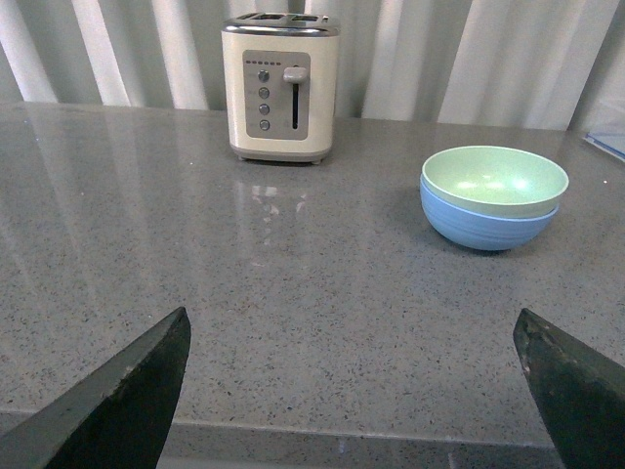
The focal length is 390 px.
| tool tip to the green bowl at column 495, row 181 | 40.4 centimeters |
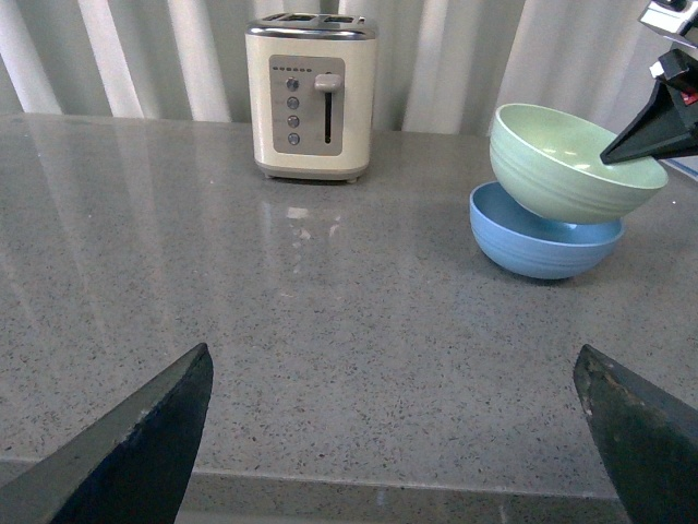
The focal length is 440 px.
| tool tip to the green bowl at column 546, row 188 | 27.9 centimeters |
